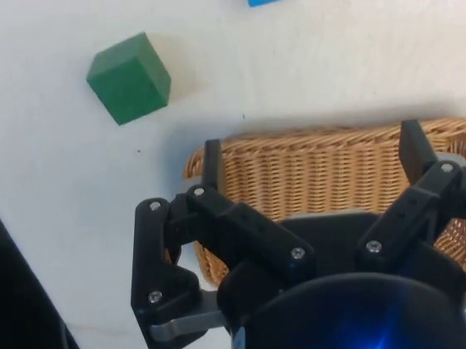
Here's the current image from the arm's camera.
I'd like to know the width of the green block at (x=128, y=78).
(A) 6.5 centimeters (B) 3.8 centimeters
A
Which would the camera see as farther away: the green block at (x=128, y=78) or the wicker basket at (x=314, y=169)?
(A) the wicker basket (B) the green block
A
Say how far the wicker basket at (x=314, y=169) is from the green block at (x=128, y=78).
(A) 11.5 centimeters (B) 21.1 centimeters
B
